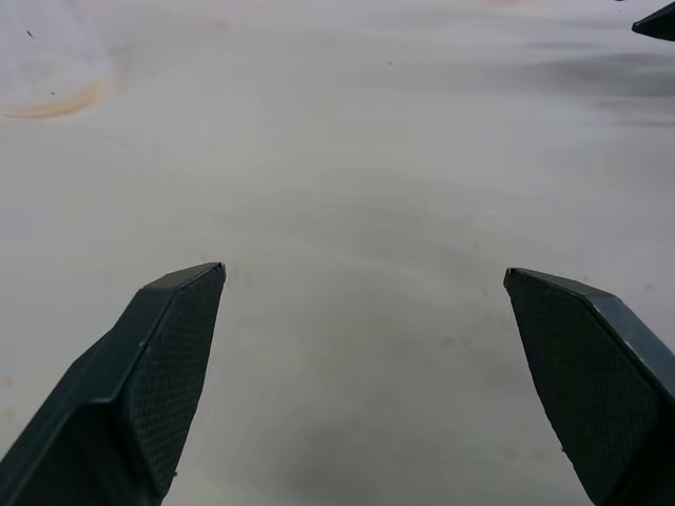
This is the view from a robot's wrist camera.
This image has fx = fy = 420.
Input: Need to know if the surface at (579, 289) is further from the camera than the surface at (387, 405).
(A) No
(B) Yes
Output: A
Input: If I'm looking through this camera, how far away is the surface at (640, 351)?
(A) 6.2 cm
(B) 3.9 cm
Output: A
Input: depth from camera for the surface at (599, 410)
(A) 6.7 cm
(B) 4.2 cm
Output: A
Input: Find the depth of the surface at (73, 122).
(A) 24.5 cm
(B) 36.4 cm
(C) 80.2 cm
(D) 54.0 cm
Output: A
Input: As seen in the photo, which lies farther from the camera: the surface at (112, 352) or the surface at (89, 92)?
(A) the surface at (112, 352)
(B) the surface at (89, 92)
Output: B
